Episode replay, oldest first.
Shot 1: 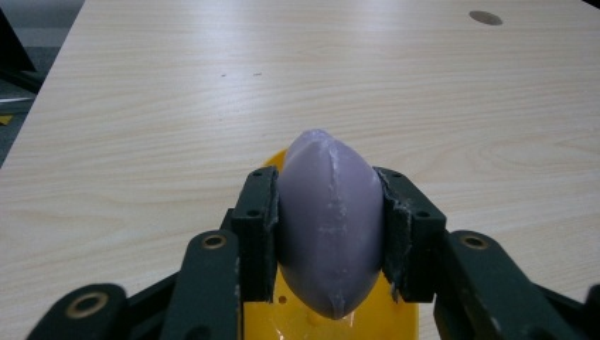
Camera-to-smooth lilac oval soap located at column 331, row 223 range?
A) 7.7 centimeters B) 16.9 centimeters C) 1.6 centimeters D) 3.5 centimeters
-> A
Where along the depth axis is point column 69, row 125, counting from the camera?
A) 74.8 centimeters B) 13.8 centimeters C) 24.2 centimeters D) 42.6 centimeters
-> C
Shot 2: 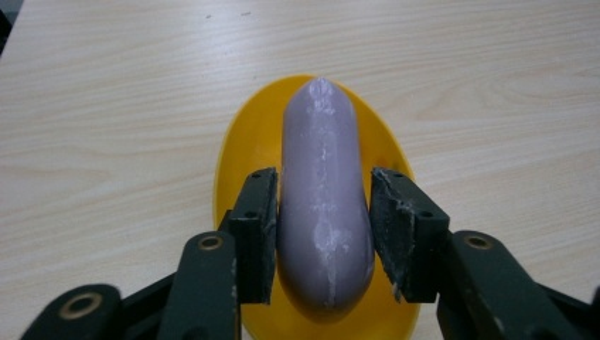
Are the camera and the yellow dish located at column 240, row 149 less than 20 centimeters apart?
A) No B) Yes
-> B
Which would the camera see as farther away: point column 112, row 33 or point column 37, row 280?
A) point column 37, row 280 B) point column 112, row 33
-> B
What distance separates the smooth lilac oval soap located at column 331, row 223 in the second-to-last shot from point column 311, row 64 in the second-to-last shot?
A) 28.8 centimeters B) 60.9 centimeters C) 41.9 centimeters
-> A
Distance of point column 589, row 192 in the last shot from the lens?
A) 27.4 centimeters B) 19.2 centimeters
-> B
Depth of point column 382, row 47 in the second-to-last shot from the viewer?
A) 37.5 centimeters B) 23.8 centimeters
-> A
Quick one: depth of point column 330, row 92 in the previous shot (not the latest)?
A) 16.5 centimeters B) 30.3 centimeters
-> B
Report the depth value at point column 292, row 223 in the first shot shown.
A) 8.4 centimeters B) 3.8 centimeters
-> A
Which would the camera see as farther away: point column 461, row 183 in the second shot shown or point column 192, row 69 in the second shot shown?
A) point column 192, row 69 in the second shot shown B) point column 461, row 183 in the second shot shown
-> A
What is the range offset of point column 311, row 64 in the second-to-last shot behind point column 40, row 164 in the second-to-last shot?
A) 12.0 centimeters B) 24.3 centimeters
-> A
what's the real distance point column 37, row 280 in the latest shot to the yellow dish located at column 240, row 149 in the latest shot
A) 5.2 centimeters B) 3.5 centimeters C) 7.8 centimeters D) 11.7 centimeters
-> D
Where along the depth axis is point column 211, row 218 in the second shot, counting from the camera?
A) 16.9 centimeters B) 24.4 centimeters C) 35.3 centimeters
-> A
